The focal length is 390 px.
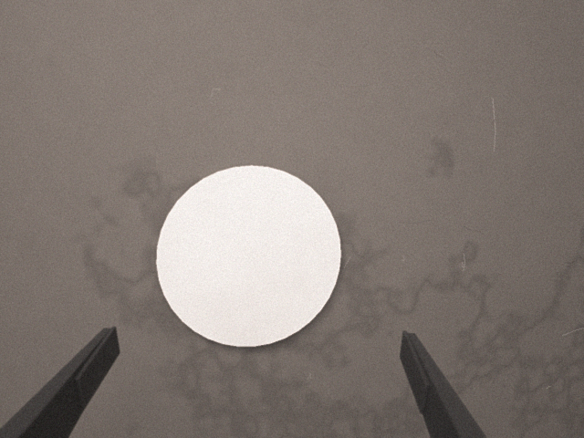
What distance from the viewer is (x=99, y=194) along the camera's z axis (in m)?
0.171

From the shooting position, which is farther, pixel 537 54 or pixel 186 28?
pixel 537 54

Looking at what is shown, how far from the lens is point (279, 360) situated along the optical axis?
0.646ft

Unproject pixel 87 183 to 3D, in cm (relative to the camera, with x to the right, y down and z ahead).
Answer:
(-8.8, -1.5, 16.9)

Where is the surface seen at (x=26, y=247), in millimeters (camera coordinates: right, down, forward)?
(-113, 12, 167)

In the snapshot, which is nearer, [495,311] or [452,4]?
[452,4]

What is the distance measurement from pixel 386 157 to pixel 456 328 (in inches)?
4.01

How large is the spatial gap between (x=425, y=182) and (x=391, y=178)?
0.74 inches

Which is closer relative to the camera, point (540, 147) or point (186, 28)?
point (186, 28)

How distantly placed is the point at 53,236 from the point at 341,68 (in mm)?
149

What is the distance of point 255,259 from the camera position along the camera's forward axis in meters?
0.184

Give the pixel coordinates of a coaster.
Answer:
(248, 255)

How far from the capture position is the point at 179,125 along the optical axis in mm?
174

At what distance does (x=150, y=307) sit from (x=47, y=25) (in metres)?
0.125

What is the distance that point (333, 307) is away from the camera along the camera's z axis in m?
0.199

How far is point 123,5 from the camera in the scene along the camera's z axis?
164mm

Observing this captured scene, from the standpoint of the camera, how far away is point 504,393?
0.228m

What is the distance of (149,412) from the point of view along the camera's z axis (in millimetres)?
187
